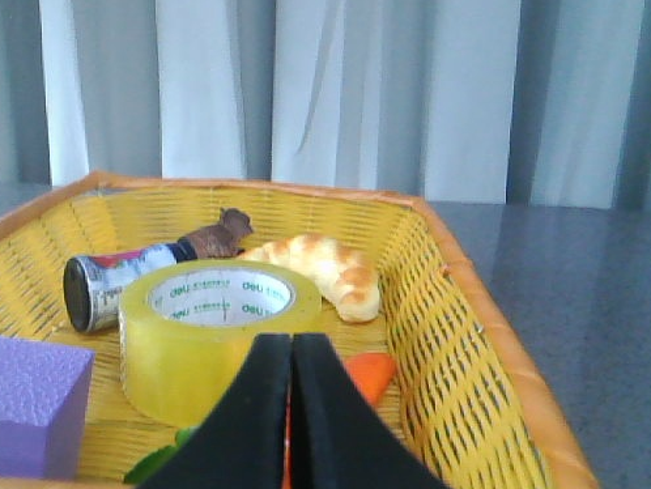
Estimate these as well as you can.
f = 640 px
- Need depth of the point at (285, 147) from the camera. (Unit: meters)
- Approximately 0.758 meters.
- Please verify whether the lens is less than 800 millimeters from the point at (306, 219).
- yes
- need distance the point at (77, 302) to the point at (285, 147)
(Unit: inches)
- They're about 16.1 inches apart.
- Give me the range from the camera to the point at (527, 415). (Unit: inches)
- Roughly 9.1 inches.
